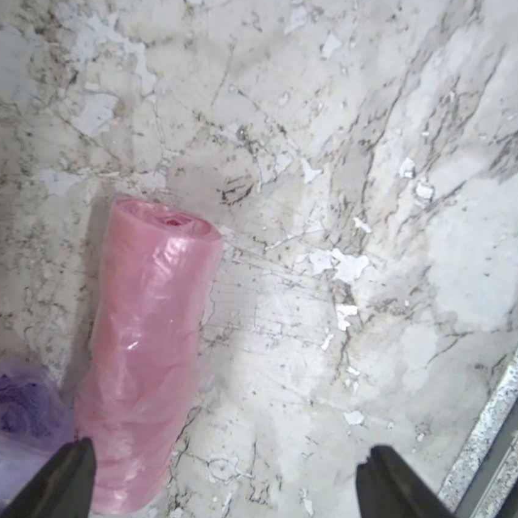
I'd like to know the width of the loose pink roll. Give it in centimetres.

3.6 cm.

How far does the loose pink roll lie from the point of view of this shot, in centimetres?

12.7 cm.

